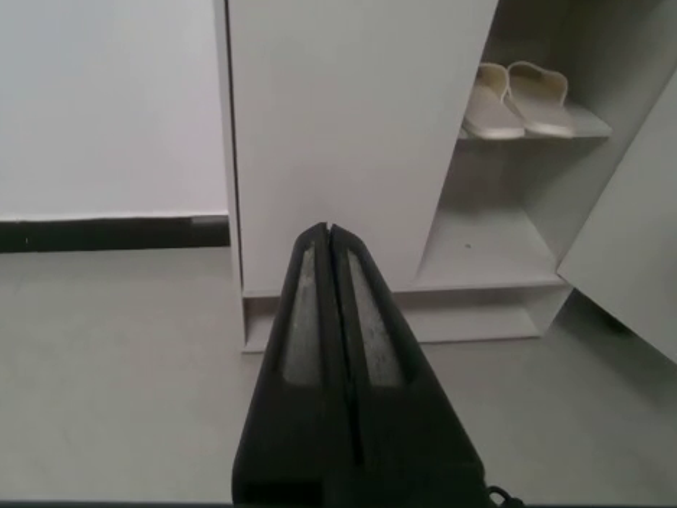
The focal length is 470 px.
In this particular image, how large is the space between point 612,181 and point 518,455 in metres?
0.373

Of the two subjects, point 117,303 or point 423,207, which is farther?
point 117,303

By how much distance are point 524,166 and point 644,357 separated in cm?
36.1

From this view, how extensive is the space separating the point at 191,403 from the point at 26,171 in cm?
45.8

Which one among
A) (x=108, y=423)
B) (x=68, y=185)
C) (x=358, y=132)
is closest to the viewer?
(x=358, y=132)

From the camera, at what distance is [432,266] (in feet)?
2.305

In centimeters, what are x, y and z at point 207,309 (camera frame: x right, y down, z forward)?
(-21.6, 9.2, 75.8)

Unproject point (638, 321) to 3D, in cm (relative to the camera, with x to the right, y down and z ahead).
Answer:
(37.2, 8.5, 62.9)

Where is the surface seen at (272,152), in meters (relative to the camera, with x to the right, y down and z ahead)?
(-0.067, -0.101, 0.472)

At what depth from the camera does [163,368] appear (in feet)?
2.212

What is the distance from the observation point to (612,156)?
2.043 feet

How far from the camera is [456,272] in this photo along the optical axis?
700 millimetres

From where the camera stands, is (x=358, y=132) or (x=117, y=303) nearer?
(x=358, y=132)

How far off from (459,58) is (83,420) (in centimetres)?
63.0

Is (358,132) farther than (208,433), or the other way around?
(208,433)

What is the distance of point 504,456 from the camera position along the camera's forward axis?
65.2 centimetres

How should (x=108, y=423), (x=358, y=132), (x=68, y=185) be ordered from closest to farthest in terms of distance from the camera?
(x=358, y=132) < (x=108, y=423) < (x=68, y=185)

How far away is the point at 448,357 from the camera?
0.753 meters

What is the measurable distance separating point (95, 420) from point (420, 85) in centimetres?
57.8

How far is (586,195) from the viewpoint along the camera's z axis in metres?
0.670

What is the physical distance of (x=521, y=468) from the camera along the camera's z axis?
645mm

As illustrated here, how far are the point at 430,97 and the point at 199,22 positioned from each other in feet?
1.156

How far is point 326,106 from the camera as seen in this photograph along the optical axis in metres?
0.454
